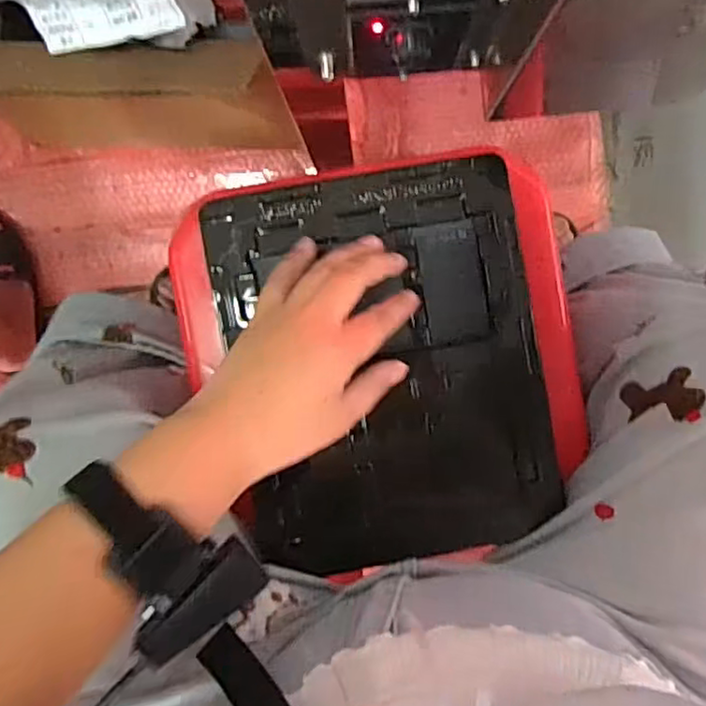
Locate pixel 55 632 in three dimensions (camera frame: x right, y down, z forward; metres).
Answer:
(-0.124, 0.117, 0.286)

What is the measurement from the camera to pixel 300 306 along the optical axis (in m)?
0.349

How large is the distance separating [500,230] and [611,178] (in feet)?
2.067

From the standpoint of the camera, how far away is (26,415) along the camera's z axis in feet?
1.443

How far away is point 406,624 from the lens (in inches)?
14.70

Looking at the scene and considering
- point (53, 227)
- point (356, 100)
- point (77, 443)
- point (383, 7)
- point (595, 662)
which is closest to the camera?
point (383, 7)

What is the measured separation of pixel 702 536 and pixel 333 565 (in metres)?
0.247

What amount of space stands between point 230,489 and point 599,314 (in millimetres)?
355

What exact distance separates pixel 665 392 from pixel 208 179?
75.0cm

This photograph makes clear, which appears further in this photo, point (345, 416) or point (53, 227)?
point (53, 227)

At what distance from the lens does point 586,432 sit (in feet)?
1.653

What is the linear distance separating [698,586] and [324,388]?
270 mm

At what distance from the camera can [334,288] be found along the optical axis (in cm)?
35.5

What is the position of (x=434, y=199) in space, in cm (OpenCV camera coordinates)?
(5.9, -10.9, 44.9)

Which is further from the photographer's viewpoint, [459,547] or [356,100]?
[356,100]

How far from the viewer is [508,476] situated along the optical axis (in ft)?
1.515

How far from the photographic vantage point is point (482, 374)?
462mm

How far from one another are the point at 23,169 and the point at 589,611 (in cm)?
92.2

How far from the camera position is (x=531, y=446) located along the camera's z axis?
46.0 centimetres

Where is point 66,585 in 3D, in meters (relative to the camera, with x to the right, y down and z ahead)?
(-0.121, 0.099, 0.289)

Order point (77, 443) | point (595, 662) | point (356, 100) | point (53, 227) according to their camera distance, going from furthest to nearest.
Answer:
1. point (53, 227)
2. point (356, 100)
3. point (77, 443)
4. point (595, 662)

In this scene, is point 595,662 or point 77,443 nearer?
point 595,662

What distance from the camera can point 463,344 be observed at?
0.462m
